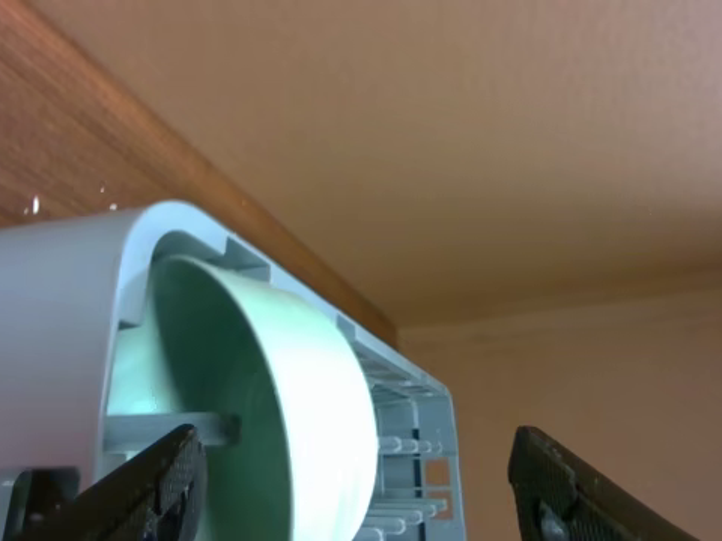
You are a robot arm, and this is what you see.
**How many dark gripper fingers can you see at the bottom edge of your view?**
Two dark gripper fingers are visible.

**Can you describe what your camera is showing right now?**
A pale green-white dish stands in a grey rack on a wooden surface beside a plain tan wall, with dark gripper fingers at the bottom of the view.

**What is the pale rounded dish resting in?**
A grey rack

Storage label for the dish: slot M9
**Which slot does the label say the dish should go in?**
The dish should go in slot M9.

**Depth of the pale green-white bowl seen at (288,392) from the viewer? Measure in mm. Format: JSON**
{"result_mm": 114}

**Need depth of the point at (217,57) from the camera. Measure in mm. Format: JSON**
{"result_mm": 254}

